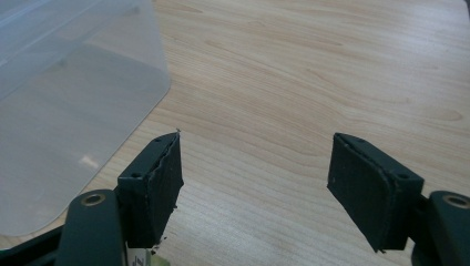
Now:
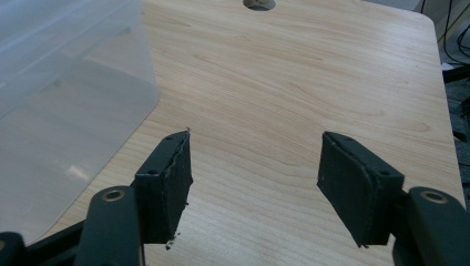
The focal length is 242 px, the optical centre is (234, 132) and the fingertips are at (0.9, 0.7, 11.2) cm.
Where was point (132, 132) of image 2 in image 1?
[142, 120]
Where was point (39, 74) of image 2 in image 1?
[41, 54]
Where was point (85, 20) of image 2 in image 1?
out of view
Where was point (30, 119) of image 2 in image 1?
[34, 101]
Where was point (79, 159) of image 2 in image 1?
[87, 146]
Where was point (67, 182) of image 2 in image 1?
[76, 169]
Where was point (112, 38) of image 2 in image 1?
[119, 18]
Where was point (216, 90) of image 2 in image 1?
[229, 77]
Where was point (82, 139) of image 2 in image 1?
[90, 125]
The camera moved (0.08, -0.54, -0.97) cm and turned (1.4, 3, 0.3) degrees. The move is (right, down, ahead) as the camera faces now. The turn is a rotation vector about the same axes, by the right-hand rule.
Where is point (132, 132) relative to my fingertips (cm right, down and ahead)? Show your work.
Match in image 1: (142, 120)
Lens distortion: small
With the camera's turn undone = (142, 120) rotated by (-1.4, -3, -0.3) degrees = (127, 126)
Parallax in y = 126 - 132 = -6 px, too small to triangulate
Estimated depth: about 21.2 cm
Right of the camera = (x - centre x) * depth / focal length = (132 - 234) * 21.2 / 242 = -8.9 cm
Down from the camera = (y - centre y) * depth / focal length = (132 - 132) * 21.2 / 242 = 0.0 cm
Offset = (right, down, depth) - fingertips = (-8.9, 0.0, 21.2) - (0.9, 0.7, 11.2) = (-9.8, -0.7, 10.0) cm
If I closed now, would that point be between the fingertips? no
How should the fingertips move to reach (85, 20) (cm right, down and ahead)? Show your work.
Match in image 1: out of view, so can't triangulate
Estimated depth: about 13.1 cm
Right of the camera = (x - centre x) * depth / focal length = (85 - 234) * 13.1 / 242 = -8.1 cm
Down from the camera = (y - centre y) * depth / focal length = (20 - 132) * 13.1 / 242 = -6.1 cm
Offset = (right, down, depth) - fingertips = (-8.1, -6.1, 13.1) - (0.9, 0.7, 11.2) = (-9.0, -6.8, 1.9) cm
If I closed now, would that point be between the fingertips? no
